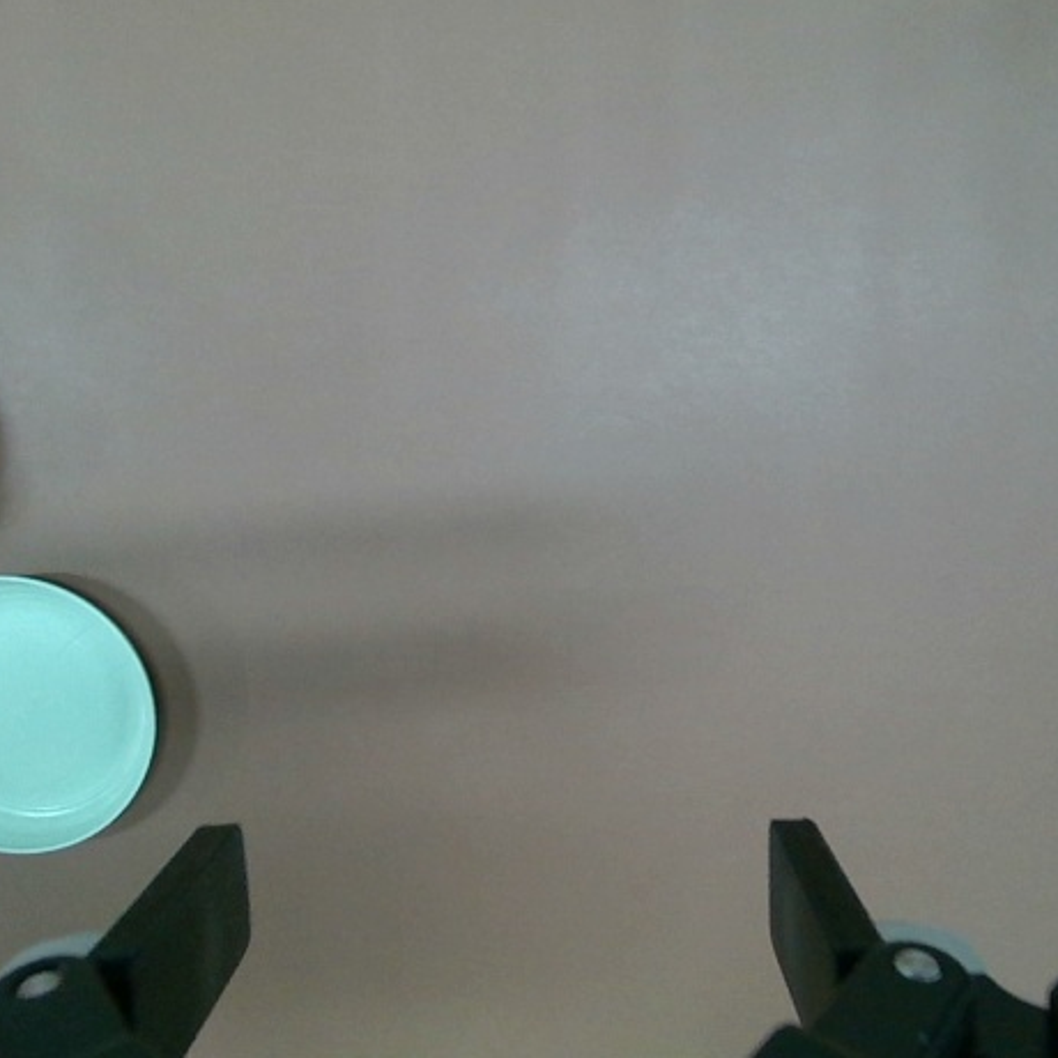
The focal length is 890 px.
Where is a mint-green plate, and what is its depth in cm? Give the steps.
Pixel: (8, 691)
Endpoints: (12, 578), (12, 852)
Apparent span = 852 - 578 = 274 px
Real span ≈ 19.5 cm
Distance from the camera = focal length × real span / apparent span = 890 × 19.5 / 274 = 63.3 cm
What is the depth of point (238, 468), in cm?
60.9
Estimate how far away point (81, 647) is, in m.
0.617
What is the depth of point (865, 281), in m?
0.583
